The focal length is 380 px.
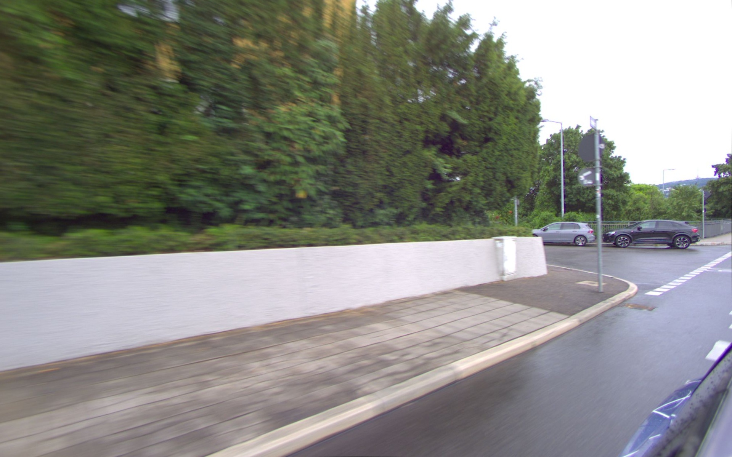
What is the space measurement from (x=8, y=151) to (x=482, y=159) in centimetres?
815

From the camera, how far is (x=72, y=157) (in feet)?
13.4

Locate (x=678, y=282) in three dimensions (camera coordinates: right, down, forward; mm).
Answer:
(8331, 1463, 9951)

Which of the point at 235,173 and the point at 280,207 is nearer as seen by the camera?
the point at 235,173

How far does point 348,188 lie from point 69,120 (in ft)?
12.9

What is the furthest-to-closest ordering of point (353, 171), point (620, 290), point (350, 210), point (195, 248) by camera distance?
point (620, 290), point (350, 210), point (353, 171), point (195, 248)

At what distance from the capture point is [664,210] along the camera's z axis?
5065 cm

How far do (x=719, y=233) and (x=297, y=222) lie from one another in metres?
36.0

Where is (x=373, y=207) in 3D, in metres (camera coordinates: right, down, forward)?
(0.24, -0.32, 7.35)

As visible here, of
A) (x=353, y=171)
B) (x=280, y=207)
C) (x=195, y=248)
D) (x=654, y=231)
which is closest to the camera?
(x=195, y=248)

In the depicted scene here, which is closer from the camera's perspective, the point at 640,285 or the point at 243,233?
the point at 243,233

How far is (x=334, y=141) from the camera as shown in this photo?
6.07 metres

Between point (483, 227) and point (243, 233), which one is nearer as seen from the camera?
point (243, 233)

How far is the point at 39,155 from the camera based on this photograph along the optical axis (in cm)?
391

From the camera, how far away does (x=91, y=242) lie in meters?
4.26

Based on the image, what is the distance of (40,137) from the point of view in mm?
3902

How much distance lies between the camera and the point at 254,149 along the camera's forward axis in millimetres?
5358

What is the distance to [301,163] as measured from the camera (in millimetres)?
5839

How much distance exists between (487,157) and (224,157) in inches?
244

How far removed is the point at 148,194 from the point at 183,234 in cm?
66

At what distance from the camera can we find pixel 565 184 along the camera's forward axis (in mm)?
27569

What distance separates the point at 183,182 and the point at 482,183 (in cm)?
707

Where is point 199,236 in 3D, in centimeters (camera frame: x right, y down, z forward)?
(-226, 16, 530)
